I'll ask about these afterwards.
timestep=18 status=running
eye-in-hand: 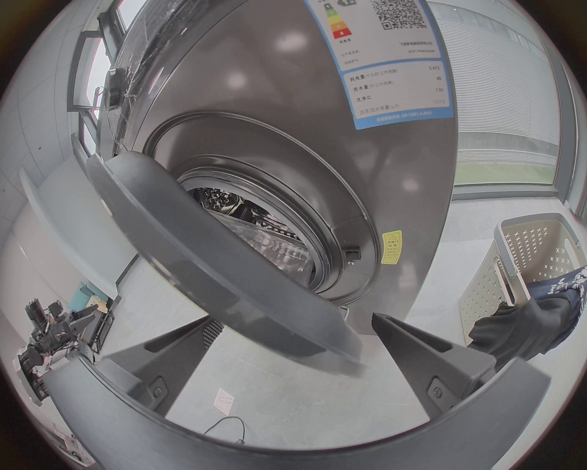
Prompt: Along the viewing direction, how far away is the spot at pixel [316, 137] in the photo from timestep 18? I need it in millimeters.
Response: 102mm

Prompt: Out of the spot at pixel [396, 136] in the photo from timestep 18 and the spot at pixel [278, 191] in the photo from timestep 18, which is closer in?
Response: the spot at pixel [396, 136] in the photo from timestep 18

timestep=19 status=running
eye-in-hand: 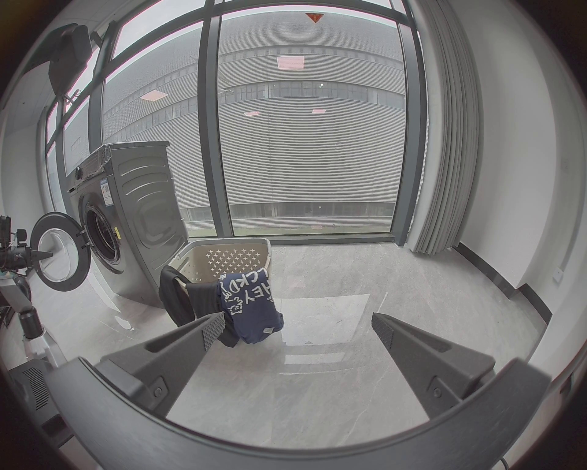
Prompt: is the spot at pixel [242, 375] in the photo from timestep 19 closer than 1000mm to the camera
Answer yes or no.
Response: yes

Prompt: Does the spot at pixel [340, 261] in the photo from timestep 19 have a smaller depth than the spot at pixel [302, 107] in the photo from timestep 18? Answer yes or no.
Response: no

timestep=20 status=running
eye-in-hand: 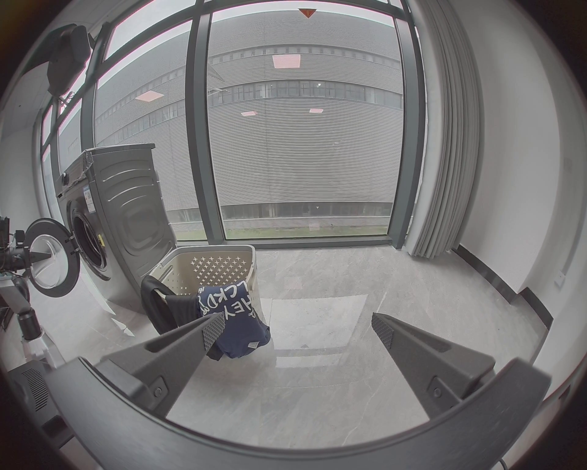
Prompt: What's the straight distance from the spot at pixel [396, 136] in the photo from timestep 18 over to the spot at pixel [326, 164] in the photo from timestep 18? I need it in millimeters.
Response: 54mm

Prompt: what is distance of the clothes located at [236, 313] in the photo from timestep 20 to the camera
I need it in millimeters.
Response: 387mm

